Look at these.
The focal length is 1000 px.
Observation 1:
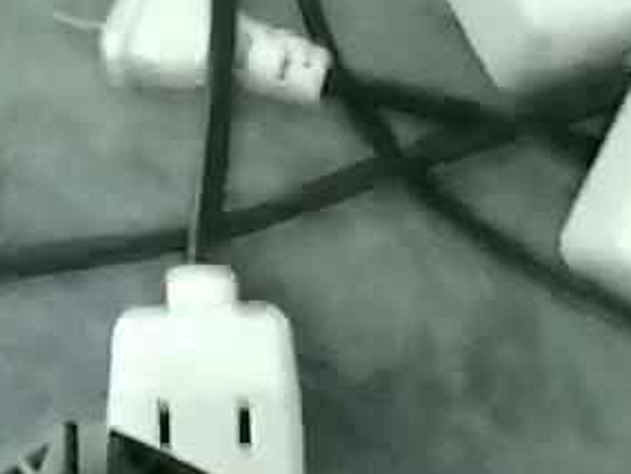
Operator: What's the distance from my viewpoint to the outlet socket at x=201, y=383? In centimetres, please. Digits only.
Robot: 15.1
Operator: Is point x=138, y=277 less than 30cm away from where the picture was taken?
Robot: yes
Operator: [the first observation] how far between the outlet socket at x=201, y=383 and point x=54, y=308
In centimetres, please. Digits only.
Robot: 3.7
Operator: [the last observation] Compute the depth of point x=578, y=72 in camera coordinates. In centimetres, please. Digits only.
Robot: 18.9
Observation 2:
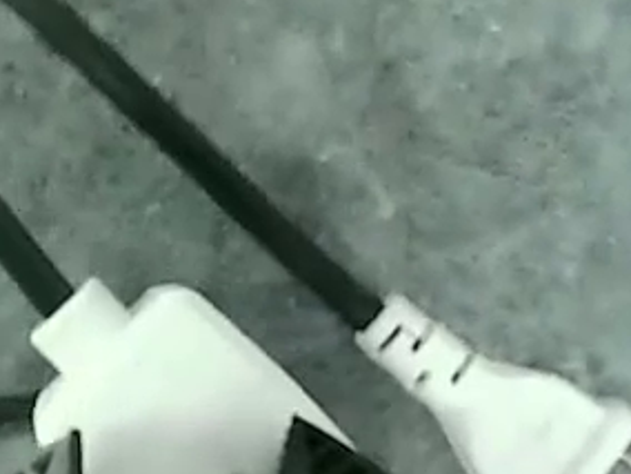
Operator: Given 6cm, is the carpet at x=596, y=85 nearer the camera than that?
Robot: no
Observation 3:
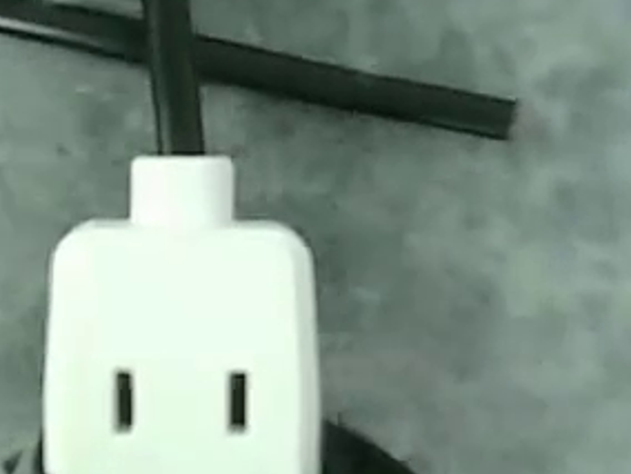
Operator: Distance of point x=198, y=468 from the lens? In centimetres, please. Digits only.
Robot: 10.5
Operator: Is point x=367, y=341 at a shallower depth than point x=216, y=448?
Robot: no
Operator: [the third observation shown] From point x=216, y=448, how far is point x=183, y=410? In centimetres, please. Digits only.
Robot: 0.5
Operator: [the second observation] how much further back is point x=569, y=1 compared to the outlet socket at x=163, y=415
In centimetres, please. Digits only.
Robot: 3.9
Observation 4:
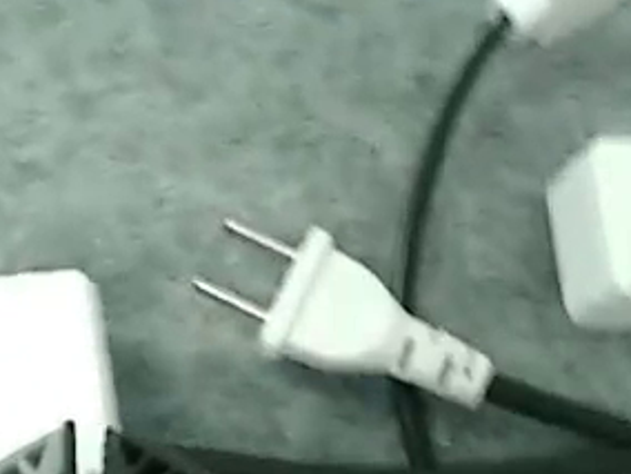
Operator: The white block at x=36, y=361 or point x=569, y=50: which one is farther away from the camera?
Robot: point x=569, y=50
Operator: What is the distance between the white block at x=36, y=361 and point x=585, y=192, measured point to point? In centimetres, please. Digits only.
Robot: 10.1
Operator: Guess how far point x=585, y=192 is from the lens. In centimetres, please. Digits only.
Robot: 18.6
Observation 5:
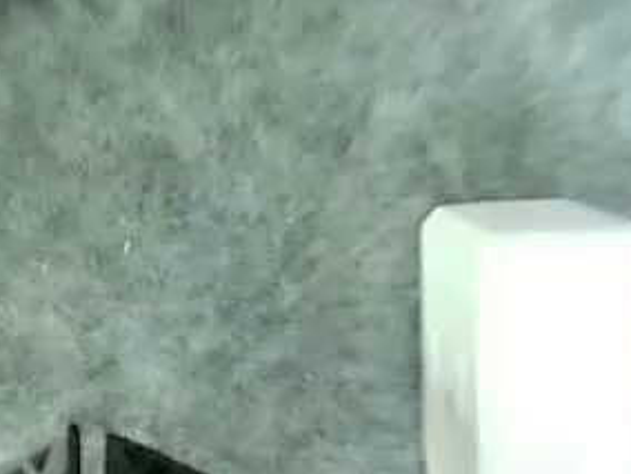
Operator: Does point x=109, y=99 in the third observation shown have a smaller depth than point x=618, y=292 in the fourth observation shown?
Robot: yes
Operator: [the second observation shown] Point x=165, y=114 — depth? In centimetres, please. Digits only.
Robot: 13.9
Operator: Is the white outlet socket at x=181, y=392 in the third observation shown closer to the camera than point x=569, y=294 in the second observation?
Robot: yes
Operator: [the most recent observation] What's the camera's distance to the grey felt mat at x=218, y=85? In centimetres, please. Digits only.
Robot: 14.0
